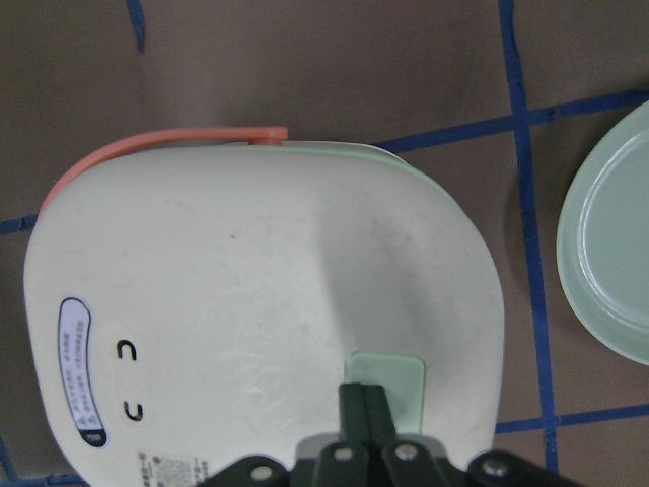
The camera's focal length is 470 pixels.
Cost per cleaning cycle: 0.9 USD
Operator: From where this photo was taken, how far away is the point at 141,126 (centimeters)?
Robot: 34 centimetres.
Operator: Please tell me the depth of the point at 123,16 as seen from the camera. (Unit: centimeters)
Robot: 32 centimetres.
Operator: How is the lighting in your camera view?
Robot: The lighting is fairly dim, with soft shadows across the scene.
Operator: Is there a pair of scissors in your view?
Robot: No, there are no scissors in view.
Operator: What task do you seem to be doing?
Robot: Pressing or opening the white container's lid
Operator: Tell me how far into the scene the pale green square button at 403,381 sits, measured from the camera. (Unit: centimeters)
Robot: 16 centimetres.
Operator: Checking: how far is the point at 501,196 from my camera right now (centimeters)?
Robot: 33 centimetres.
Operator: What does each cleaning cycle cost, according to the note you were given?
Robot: Each cleaning cycle costs 0.9 USD.
